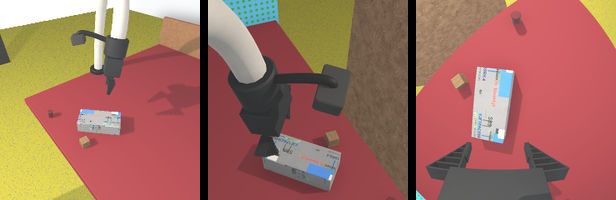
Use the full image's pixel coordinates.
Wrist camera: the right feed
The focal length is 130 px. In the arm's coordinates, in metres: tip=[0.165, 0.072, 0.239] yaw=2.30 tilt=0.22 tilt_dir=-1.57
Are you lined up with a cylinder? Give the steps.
Cylinder: at (516, 17)
Where the gripper would land: (510, 114)
Offset right in the picture: about 0.016 m
Offset up in the picture: about 0.212 m
Picture right, in the arm's axes = (cos(yaw), sin(yaw)) = (cos(2.30), sin(2.30)) = (-0.666, 0.746)
Picture up, in the arm's axes = (-sin(yaw), cos(yaw)) = (-0.746, -0.666)
Move = offset right * picture right + offset up * picture up = 0.016 * (-0.666, 0.746) + 0.212 * (-0.746, -0.666) = (-0.169, -0.129) m
Target = tip + move = (0.165, 0.072) + (-0.169, -0.129) = (-0.004, -0.057) m
Length of the move = sqrt((-0.169)^2 + (-0.129)^2) = 0.213 m
Lined up (within 0.02 m)? 0.213 >= 0.02, so no
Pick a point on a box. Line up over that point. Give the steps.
Box: at (491, 103)
Where the gripper would land: (510, 114)
Offset right in the picture: about -0.031 m
Offset up in the picture: about 0.033 m
Picture right, in the arm's axes = (cos(yaw), sin(yaw)) = (cos(2.30), sin(2.30)) = (-0.666, 0.746)
Picture up, in the arm's axes = (-sin(yaw), cos(yaw)) = (-0.746, -0.666)
Move = offset right * picture right + offset up * picture up = -0.031 * (-0.666, 0.746) + 0.033 * (-0.746, -0.666) = (-0.004, -0.045) m
Target = tip + move = (0.165, 0.072) + (-0.004, -0.045) = (0.161, 0.027) m
Length of the move = sqrt((-0.004)^2 + (-0.045)^2) = 0.045 m
Already lined up (within 0.02 m)? 0.045 >= 0.02, so no
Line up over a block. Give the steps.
Block: at (459, 81)
Where the gripper would land: (510, 114)
Offset right in the picture: about -0.110 m
Offset up in the picture: about 0.078 m
Picture right, in the arm's axes = (cos(yaw), sin(yaw)) = (cos(2.30), sin(2.30)) = (-0.666, 0.746)
Picture up, in the arm's axes = (-sin(yaw), cos(yaw)) = (-0.746, -0.666)
Move = offset right * picture right + offset up * picture up = -0.110 * (-0.666, 0.746) + 0.078 * (-0.746, -0.666) = (0.015, -0.134) m
Target = tip + move = (0.165, 0.072) + (0.015, -0.134) = (0.180, -0.062) m
Length of the move = sqrt(0.015^2 + (-0.134)^2) = 0.135 m
Already lined up (within 0.02 m)? 0.135 >= 0.02, so no
